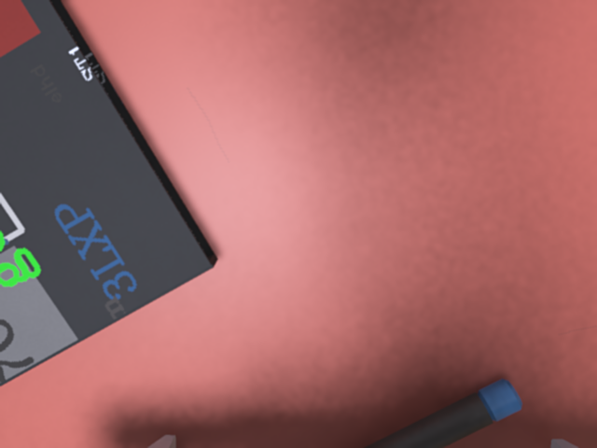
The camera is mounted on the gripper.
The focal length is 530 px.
1. what is distance of the spot at <234, 182> to the camera
1: 6.5 cm 2: 13.7 cm
2
2. Guess how far the spot at <478, 283> is from the lens.
1: 41.8 cm 2: 71.5 cm 3: 24.5 cm 4: 14.3 cm
4
3. For the log: distance between the spot at <76, 37> and the spot at <87, 214>?
1: 4.3 cm 2: 2.4 cm 3: 1.3 cm
1
4. For the log: distance between the spot at <234, 182> and the spot at <426, 64>?
1: 12.4 cm 2: 26.6 cm 3: 2.7 cm 4: 5.7 cm
4
5. Work out how far the spot at <294, 201> is from the spot at <129, 380>.
1: 4.4 cm 2: 1.9 cm 3: 2.9 cm 4: 6.8 cm
4
